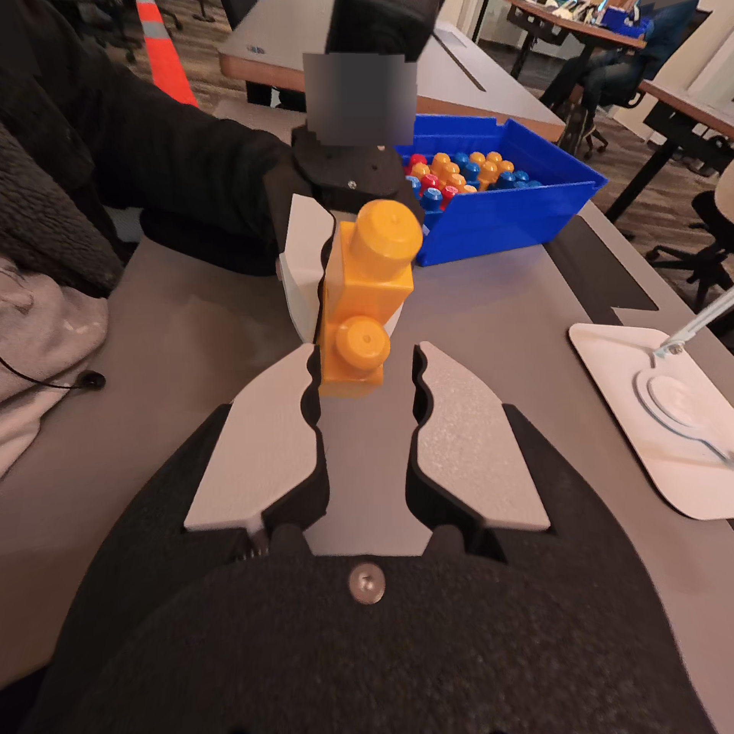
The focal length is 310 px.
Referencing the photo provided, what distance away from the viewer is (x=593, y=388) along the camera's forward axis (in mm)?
337

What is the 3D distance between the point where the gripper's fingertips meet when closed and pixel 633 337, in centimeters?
42.6

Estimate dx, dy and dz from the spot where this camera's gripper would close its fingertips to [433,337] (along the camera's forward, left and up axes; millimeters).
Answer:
(196, -74, 24)

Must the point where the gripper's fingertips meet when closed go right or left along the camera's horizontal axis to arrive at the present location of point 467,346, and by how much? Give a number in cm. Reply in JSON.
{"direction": "right", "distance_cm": 11.1}

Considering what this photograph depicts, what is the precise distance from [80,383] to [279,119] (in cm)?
61.8

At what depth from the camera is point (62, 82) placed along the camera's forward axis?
257 mm

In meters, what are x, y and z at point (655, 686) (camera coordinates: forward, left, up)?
(0.043, -0.040, -0.044)

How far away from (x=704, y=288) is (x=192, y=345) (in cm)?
255.3

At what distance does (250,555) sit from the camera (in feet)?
0.21

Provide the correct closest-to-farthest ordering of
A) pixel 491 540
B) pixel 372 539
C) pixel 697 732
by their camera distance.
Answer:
pixel 697 732 → pixel 491 540 → pixel 372 539

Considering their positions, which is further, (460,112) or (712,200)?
(712,200)

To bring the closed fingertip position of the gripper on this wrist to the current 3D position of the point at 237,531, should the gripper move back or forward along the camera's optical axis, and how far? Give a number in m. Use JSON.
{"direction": "back", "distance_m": 0.083}

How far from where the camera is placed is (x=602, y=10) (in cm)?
224.9

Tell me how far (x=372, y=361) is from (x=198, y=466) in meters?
0.08

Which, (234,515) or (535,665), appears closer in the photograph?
(535,665)

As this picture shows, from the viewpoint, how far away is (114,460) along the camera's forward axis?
0.22 metres

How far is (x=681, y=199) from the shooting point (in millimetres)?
2947

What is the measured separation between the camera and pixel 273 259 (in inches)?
13.39

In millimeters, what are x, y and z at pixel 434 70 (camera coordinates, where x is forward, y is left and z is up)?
(795, -174, 767)

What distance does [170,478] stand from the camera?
70mm

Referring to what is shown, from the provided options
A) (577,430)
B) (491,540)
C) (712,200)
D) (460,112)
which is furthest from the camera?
(712,200)

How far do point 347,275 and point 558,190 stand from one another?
1.365 feet

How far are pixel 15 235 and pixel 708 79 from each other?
228.81 inches

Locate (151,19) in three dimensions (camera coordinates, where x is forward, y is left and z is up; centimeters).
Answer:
(156.2, 109.1, 176.4)

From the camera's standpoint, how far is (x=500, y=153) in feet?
1.79

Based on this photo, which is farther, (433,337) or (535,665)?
(433,337)

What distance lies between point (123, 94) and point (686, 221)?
3.92 m
